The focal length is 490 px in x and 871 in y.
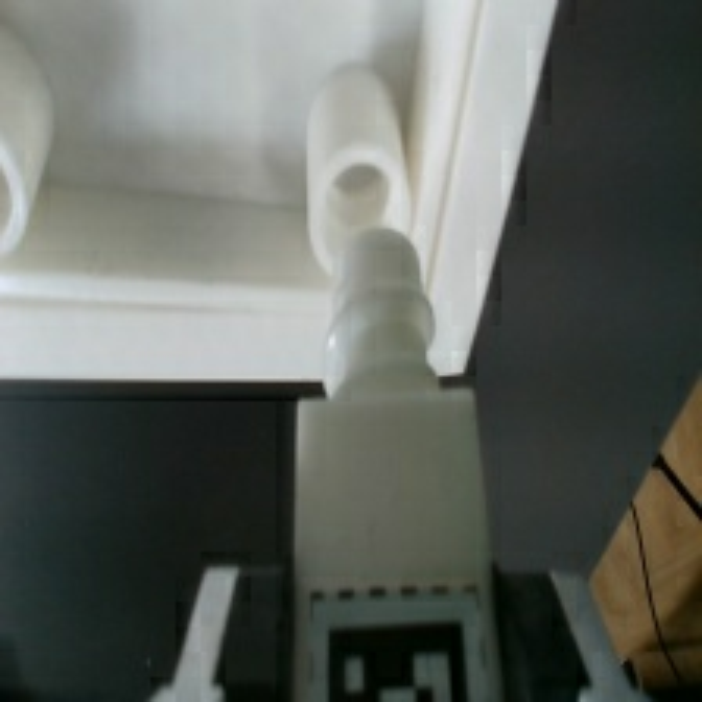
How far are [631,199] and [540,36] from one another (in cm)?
9.4

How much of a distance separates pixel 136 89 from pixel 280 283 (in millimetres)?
58

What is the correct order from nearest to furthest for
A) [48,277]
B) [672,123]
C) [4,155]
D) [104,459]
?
[4,155] → [48,277] → [672,123] → [104,459]

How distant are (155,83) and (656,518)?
2.045 m

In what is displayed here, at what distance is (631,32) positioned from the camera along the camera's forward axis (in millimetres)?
175

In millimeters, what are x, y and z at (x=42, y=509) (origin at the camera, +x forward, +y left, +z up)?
(257, 162, -48)

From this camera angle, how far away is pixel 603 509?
1.023 feet

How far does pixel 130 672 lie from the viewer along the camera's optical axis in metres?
0.345

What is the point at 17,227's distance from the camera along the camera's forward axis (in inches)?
5.90

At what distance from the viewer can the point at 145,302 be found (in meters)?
0.166

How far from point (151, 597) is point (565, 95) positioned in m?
0.274

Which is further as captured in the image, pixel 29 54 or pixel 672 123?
pixel 672 123

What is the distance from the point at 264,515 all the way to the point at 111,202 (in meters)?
0.138

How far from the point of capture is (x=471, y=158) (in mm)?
154

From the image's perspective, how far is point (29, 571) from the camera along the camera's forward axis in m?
0.280

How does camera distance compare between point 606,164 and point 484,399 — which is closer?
point 606,164

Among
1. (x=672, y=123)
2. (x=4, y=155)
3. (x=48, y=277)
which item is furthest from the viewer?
(x=672, y=123)

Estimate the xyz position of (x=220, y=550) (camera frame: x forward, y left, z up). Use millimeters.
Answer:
(290, 79, -67)

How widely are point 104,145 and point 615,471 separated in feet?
0.923

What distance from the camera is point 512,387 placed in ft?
0.821

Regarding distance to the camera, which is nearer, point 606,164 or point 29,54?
point 29,54

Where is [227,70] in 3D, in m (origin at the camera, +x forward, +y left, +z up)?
(0.161, 0.042, 0.050)

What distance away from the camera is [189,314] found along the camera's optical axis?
170 mm
